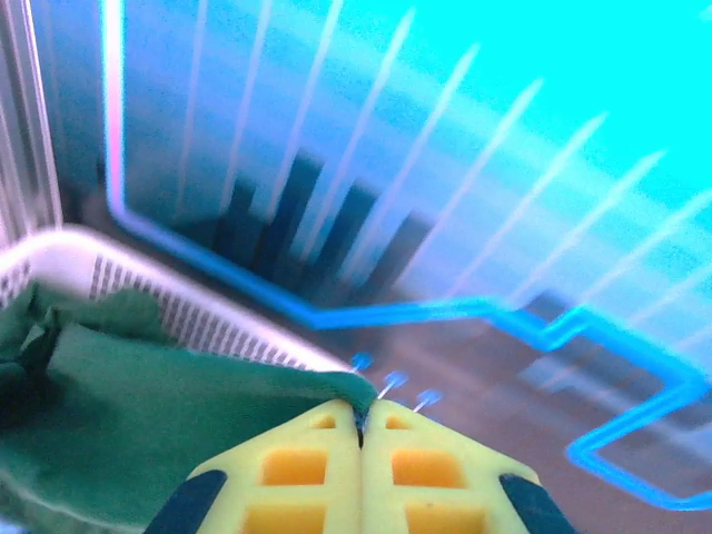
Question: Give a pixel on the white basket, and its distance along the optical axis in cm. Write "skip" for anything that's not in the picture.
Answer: (166, 305), 41.6 cm

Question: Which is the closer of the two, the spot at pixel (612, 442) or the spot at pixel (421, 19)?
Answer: the spot at pixel (421, 19)

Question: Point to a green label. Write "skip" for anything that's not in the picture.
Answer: skip

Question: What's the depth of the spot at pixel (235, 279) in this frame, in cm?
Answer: approx. 39.5 cm

